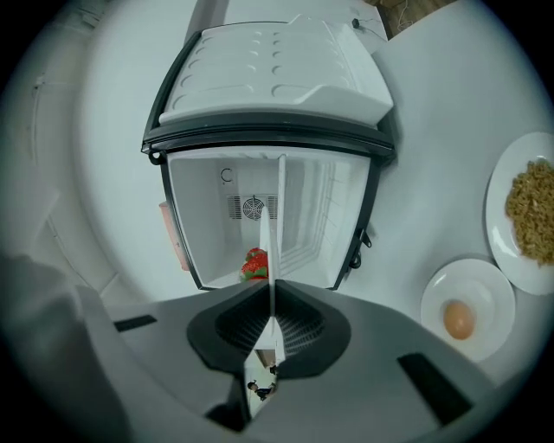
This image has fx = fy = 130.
Find the distance between the spot at (240,221) and the camera. No need to be exact.
=> Roughly 50cm from the viewpoint.
For this image, determine the depth of the spot at (354,266). No need to be exact.
=> It's roughly 35cm from the lens.
In terms of distance from the camera, does the spot at (385,265) exceed the spot at (260,110)? Yes or no?
=> Yes.
Which one is farther, camera-wise: the spot at (229,159) or the spot at (377,138)?
=> My answer is the spot at (229,159).
I'd like the distance from the camera to the spot at (260,186). No need to be exact.
=> Roughly 45cm from the viewpoint.
